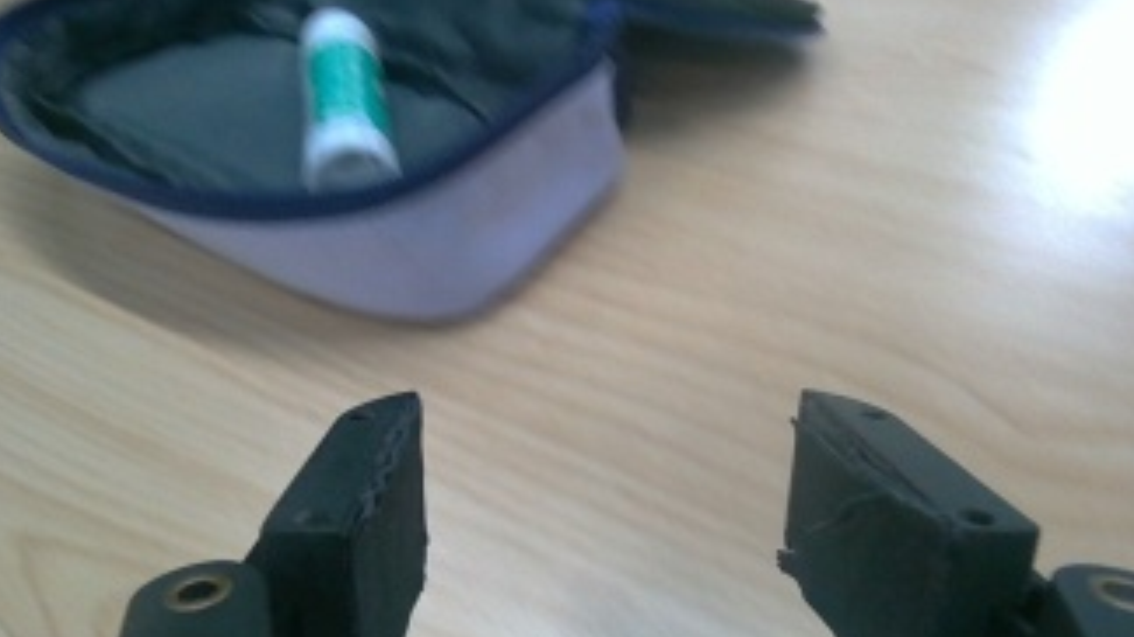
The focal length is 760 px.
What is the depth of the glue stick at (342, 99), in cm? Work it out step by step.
True size ≈ 2.1 cm
Edges: (309, 99), (383, 99)
Size in pixels = 383 − 309 = 74 px
Depth = focal length × true size ÷ size in pixels = 760 × 2.1 ÷ 74 = 21.6 cm
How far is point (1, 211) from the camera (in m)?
0.26
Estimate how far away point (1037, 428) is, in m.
0.16
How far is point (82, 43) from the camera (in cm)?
28.0
